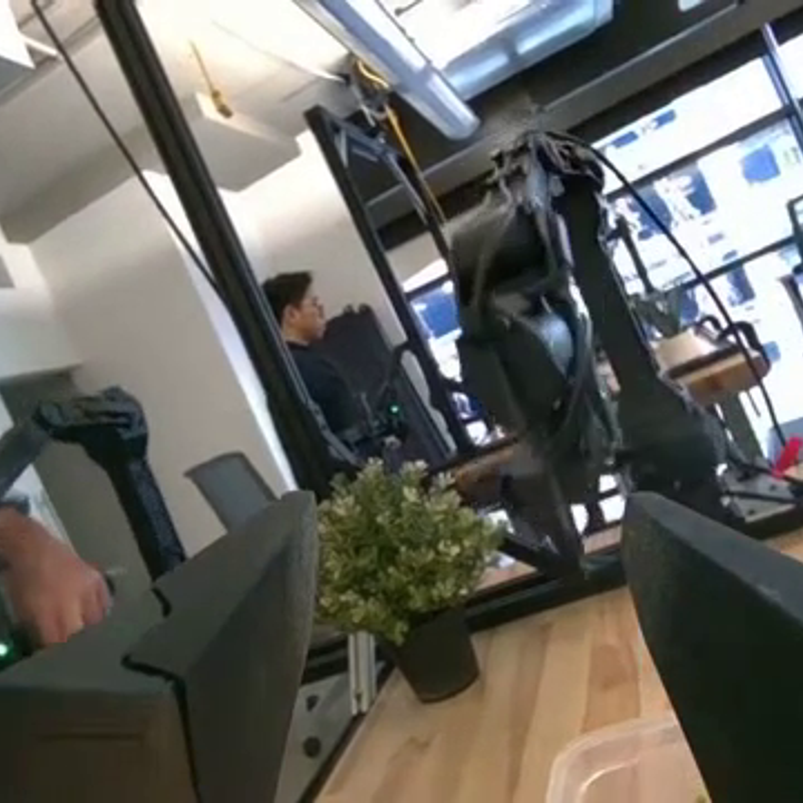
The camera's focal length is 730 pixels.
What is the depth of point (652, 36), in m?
4.115
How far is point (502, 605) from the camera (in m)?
0.785
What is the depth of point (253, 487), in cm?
280.3
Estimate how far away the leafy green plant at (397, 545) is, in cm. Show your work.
Physical size ≈ 15.1 cm
Edges: (352, 630), (434, 479)
Size in the image = √((434 − 352)² + (630 − 479)²) = 172 px
Depth = focal length × physical size ÷ size in the image = 730 × 15.1 ÷ 172 = 64.1 cm
